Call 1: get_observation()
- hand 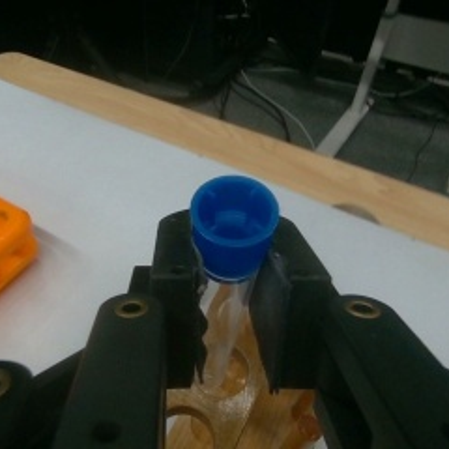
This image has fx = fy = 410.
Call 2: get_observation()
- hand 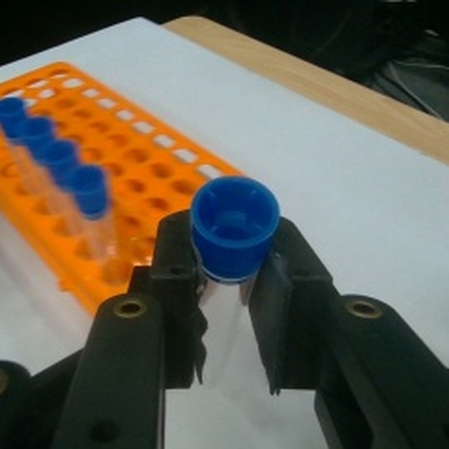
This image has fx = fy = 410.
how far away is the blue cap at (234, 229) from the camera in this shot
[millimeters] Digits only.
89
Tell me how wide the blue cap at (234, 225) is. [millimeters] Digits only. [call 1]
17
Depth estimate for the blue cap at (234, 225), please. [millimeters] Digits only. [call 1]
88
